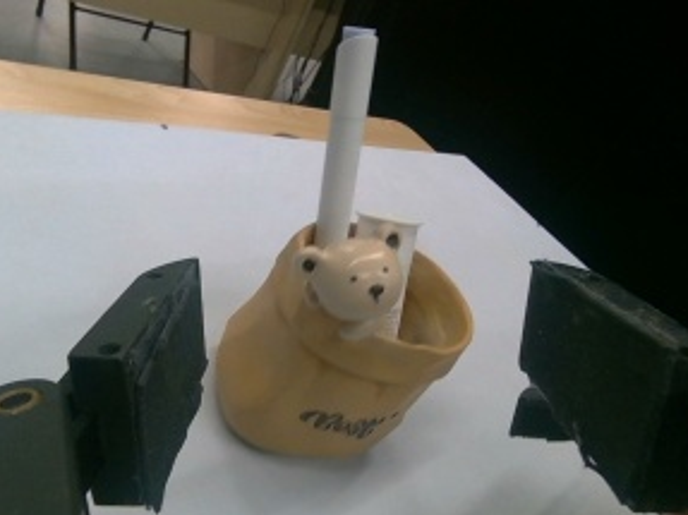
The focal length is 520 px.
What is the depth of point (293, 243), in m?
0.189
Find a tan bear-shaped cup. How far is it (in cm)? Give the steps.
Position in the image: (320, 389)
Edge pixels: (260, 291), (410, 406)
Size in the image = √((410 - 260)² + (406 - 291)²) = 189 px
True size ≈ 7.2 cm
Depth = focal length · true size / size in the image = 520 · 7.2 / 189 = 19.8 cm
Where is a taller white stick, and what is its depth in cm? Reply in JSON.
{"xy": [355, 51], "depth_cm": 17.3}
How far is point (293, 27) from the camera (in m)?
1.696
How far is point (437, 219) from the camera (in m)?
0.465
